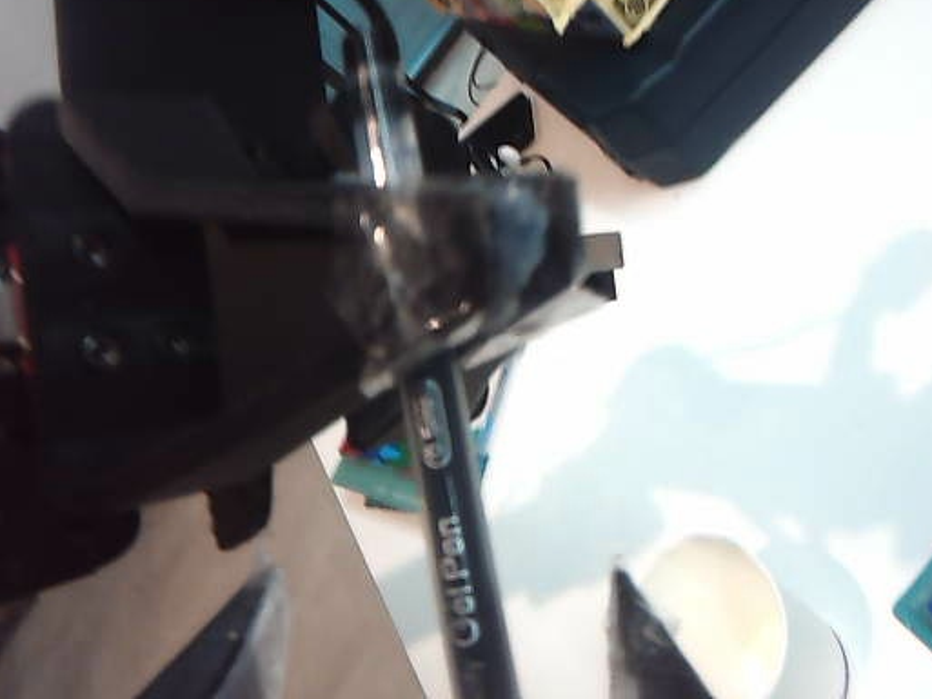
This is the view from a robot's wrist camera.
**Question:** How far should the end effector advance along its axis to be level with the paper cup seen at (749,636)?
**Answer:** 0.155m

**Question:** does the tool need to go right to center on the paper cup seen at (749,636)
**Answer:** yes

